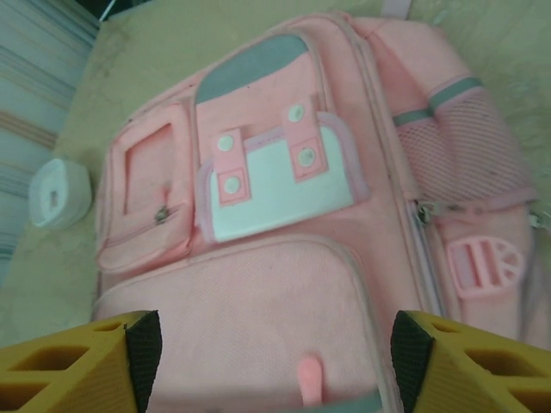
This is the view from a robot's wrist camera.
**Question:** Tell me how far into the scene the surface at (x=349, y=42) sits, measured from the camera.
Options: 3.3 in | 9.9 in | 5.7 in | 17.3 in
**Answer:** 9.9 in

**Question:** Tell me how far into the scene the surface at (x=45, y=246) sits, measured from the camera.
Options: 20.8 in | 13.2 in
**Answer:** 20.8 in

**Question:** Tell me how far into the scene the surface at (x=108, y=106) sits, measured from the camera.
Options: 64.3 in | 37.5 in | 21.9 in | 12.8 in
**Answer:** 21.9 in

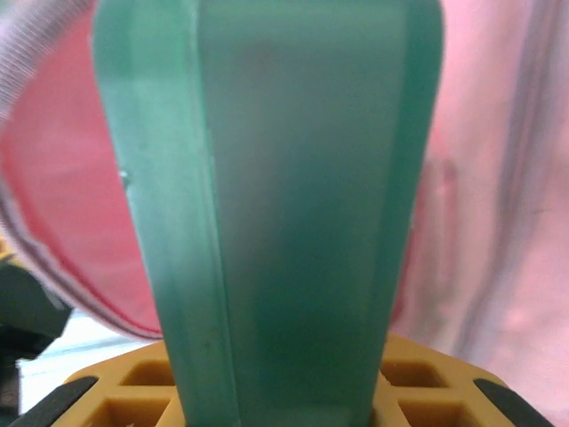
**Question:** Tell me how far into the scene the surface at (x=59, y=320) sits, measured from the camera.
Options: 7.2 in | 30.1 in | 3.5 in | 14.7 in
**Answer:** 7.2 in

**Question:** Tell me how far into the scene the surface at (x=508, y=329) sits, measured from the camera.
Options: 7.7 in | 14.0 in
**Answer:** 7.7 in

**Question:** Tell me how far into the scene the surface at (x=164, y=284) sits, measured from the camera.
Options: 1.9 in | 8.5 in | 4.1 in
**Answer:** 1.9 in

